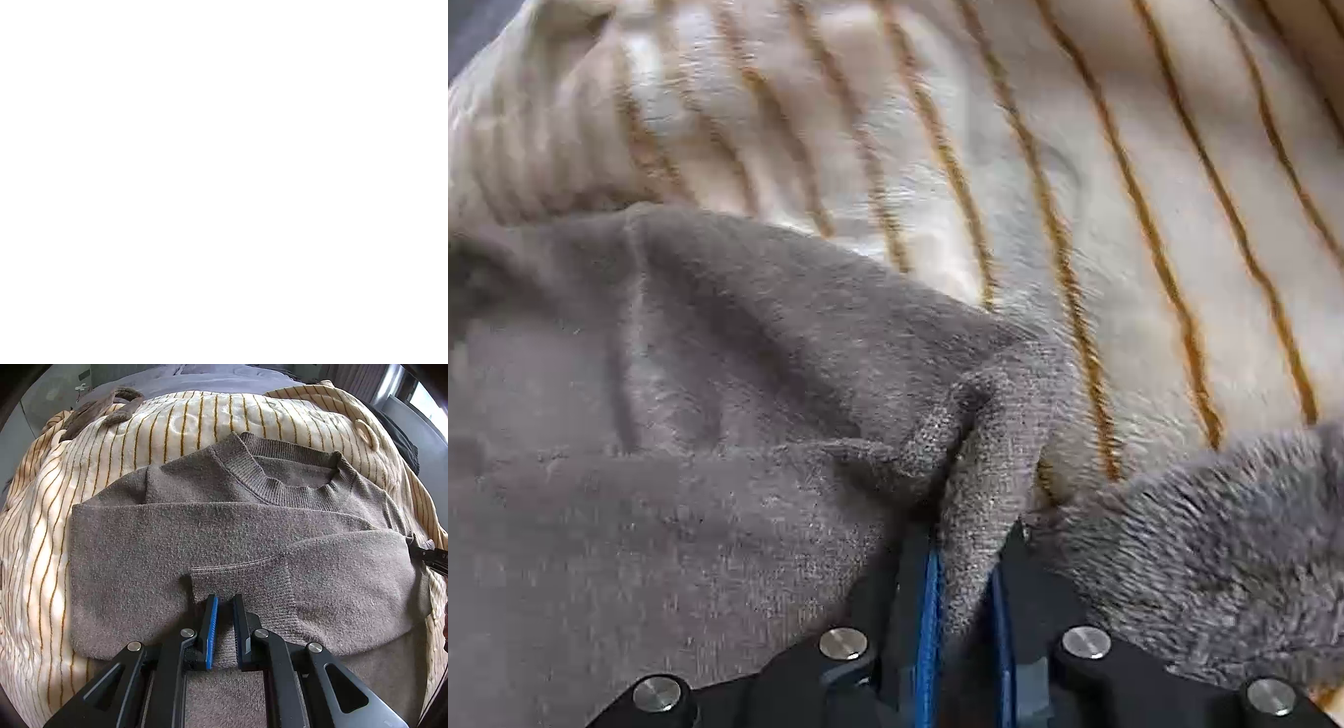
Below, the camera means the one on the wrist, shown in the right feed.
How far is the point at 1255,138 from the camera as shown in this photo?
10.2 centimetres

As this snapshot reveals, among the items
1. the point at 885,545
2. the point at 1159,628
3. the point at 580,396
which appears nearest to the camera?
the point at 1159,628

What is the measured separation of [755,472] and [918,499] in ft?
0.114

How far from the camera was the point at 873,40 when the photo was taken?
12.6 cm

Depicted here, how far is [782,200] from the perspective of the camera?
5.62 inches

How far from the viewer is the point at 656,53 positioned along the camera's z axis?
0.460 feet

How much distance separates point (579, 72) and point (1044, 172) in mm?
144

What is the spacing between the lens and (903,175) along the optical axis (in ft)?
0.433

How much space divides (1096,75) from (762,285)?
3.30 inches

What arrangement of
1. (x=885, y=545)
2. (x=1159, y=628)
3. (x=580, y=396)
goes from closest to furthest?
(x=1159, y=628), (x=885, y=545), (x=580, y=396)

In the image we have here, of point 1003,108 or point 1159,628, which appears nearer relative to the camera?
point 1159,628

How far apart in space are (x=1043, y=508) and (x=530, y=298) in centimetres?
16.4

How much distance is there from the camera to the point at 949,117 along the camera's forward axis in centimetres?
12.9

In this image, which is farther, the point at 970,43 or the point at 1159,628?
the point at 970,43

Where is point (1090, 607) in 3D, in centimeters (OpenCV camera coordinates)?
(2.8, 3.7, 8.3)

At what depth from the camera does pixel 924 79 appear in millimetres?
128

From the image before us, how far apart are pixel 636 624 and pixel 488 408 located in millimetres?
101

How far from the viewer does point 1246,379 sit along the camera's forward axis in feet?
0.292

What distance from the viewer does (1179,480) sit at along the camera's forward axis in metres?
0.081

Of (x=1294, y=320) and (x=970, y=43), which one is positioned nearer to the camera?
(x=1294, y=320)

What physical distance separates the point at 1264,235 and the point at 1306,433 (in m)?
0.043

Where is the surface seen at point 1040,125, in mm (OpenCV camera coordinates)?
(30, -51, 121)

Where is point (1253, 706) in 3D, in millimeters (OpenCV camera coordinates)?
(44, 43, 58)
